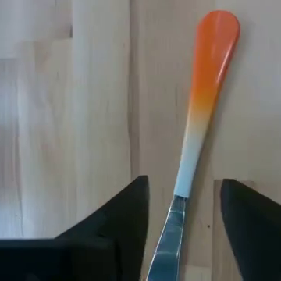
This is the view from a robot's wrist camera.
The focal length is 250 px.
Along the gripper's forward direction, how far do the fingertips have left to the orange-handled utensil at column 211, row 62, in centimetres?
4.5
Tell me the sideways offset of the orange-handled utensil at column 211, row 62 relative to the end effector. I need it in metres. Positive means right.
+0.016
